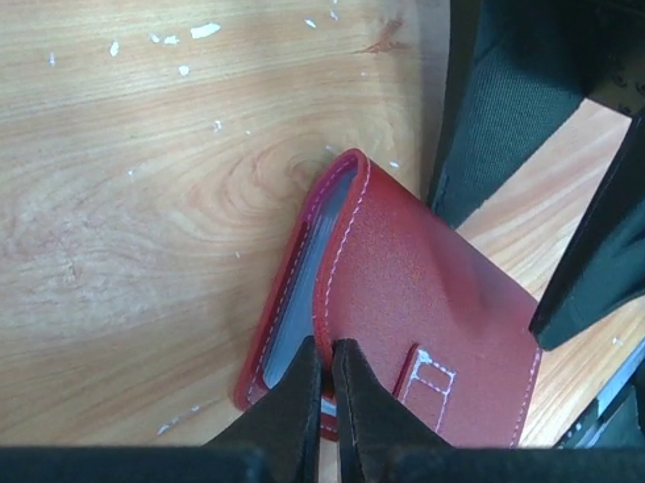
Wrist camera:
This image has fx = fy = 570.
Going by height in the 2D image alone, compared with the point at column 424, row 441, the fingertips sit higher.
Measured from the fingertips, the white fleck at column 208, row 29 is 9.2cm away.
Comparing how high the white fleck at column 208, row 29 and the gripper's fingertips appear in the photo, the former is higher.
